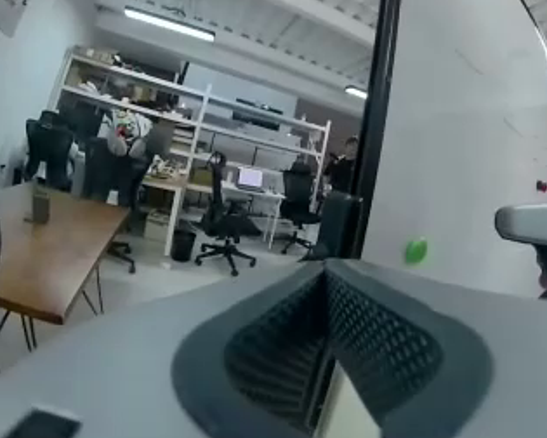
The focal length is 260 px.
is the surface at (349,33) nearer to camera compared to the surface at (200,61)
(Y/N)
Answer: Y
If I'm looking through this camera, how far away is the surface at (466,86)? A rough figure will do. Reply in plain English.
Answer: The z-distance from the camera to the surface at (466,86) is 28 centimetres.
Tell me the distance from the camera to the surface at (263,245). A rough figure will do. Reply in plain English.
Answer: The scene depth at the surface at (263,245) is 392 centimetres.
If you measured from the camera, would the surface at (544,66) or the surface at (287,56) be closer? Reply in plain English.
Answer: Looking at the surface at (544,66) and the surface at (287,56), what sits nearer the lens is the surface at (544,66).
